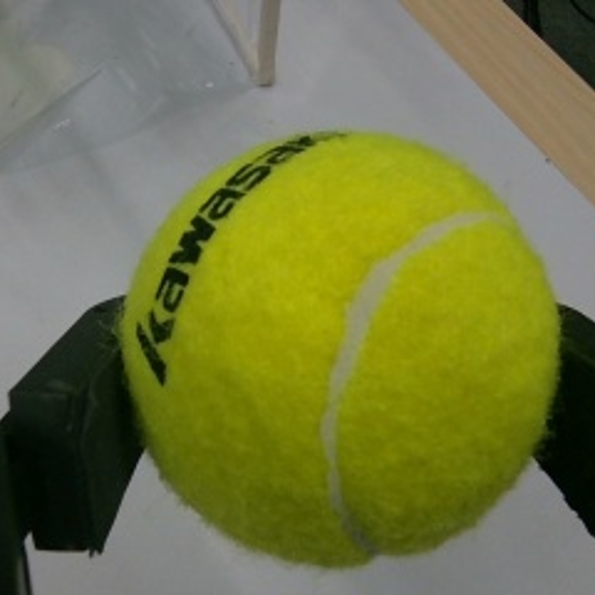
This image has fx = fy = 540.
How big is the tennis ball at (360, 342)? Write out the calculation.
Physical size: about 5.9 cm
Opposite edges: (135, 399), (551, 295)
Size in the image = sqrt((551 - 135)^2 + (399 - 295)^2) = 429 px
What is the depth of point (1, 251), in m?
0.270
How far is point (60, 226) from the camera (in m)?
0.278
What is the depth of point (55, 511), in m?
0.070
